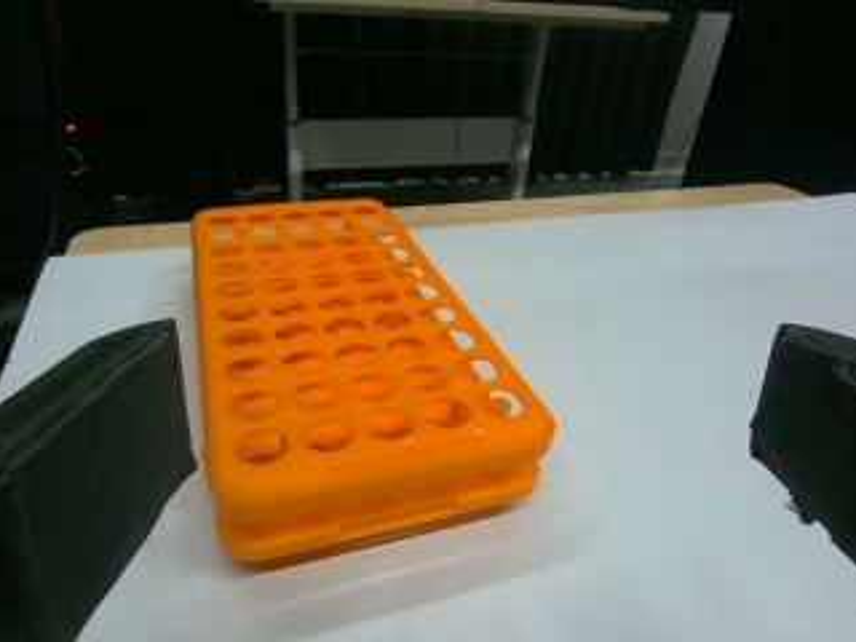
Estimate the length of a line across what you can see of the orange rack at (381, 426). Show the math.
Real size: about 12.5 cm
Opposite edges: (201, 387), (511, 363)
Size in pixels = sqrt((511 - 201)^2 + (387 - 363)^2) = 311 px
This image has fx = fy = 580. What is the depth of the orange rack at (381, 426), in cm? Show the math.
Depth = focal length * real size / size in pixels = 580 * 12.5 / 311 = 23.3 cm
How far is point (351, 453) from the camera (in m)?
0.20
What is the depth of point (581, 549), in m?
0.23
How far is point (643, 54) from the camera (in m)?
2.37
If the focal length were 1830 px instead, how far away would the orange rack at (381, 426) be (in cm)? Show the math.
Depth = focal length * real size / size in pixels = 1830 * 12.5 / 311 = 73.6 cm
